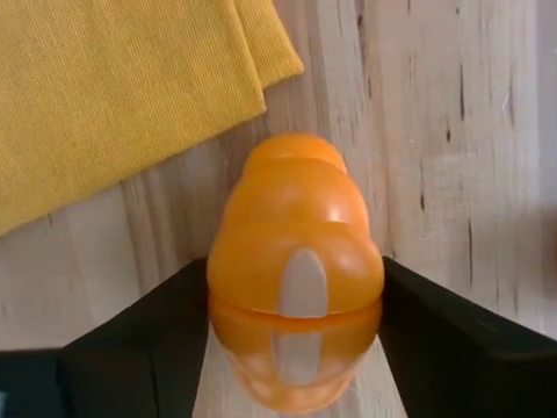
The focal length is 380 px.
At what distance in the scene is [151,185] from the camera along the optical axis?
0.339ft

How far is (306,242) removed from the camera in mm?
79

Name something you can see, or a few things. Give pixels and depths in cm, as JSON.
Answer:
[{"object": "orange toy produce", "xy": [295, 285], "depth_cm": 7.9}]

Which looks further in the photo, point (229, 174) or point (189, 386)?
point (229, 174)

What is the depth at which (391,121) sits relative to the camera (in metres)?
0.103

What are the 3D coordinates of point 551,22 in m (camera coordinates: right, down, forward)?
(0.070, -0.048, 0.100)

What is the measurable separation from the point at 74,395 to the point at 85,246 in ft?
0.246

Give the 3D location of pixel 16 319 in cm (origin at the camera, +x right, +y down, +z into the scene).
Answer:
(-8.0, 3.4, 11.0)

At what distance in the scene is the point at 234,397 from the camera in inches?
4.71

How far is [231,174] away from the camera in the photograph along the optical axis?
0.340 feet

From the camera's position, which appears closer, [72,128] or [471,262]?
[72,128]

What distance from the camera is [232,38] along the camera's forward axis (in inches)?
3.38

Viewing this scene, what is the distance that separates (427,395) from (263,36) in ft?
0.284

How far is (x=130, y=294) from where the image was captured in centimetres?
11.0

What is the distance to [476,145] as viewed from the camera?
106 millimetres

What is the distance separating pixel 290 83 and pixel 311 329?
6.2 cm

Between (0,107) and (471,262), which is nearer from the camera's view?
(0,107)
